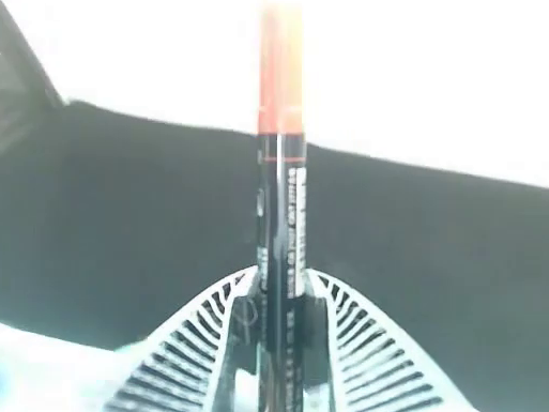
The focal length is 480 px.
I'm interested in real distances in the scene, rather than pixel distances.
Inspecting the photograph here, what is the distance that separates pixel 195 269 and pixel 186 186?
0.394ft

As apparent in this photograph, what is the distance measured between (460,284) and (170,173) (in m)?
0.342

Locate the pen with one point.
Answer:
(279, 209)

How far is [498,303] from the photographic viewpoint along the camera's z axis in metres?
0.358

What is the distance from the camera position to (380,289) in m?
0.391

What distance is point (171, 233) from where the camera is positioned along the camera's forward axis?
19.51 inches

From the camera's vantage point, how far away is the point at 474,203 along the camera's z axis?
1.401ft

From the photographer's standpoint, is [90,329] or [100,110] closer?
[90,329]

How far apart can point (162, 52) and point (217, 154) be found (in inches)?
4.91

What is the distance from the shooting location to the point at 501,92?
0.364 meters

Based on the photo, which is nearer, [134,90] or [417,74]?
[417,74]

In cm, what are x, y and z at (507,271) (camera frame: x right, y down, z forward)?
(18.7, 5.2, 37.4)

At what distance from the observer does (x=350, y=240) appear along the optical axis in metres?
0.433

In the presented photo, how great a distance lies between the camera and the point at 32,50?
25.31 inches

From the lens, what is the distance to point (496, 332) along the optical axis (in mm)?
342

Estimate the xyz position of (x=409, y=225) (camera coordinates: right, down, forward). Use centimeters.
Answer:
(12.2, 1.7, 42.9)

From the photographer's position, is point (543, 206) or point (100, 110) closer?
point (543, 206)

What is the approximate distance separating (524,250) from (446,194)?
0.289 ft

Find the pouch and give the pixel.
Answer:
(13, 381)
